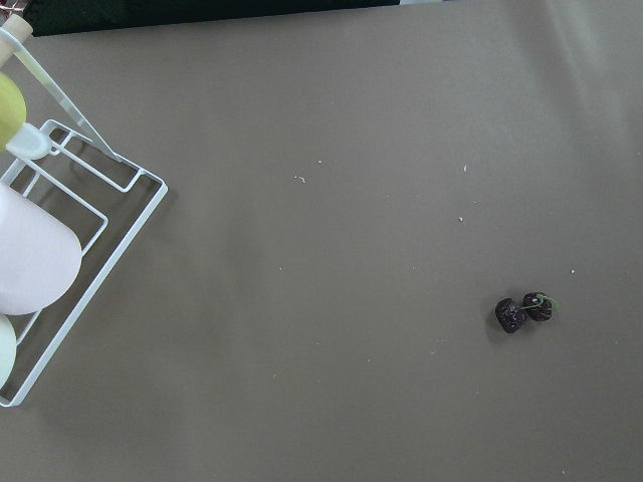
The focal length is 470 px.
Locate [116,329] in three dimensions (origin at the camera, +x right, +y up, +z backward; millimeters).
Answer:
(-181, -76, -411)

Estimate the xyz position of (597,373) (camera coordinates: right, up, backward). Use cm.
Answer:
(25.2, -11.9, -42.7)

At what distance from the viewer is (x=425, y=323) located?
1.407 ft

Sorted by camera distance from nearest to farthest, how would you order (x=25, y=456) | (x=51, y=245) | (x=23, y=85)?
(x=51, y=245), (x=25, y=456), (x=23, y=85)

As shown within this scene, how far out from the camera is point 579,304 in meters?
0.44

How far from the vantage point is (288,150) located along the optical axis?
18.38 inches

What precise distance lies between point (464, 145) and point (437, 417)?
267 millimetres

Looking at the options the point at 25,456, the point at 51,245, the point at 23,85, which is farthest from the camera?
the point at 23,85

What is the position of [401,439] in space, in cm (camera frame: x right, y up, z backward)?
(6.8, -16.8, -40.1)

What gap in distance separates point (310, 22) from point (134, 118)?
0.704 feet

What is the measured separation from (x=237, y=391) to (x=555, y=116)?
0.42 metres

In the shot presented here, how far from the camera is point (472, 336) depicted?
0.43 metres

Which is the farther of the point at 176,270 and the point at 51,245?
the point at 176,270

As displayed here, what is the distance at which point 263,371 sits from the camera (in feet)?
1.34

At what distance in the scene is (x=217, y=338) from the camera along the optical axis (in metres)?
0.41

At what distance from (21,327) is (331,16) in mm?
434

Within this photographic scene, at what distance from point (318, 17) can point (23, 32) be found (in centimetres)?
31.0

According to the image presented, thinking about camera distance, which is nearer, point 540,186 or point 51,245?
point 51,245

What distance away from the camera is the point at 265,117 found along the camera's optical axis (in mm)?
475

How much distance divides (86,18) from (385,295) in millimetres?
412

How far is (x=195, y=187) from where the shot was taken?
45.0 centimetres

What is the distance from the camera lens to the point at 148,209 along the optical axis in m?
0.43

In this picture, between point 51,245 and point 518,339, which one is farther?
point 518,339
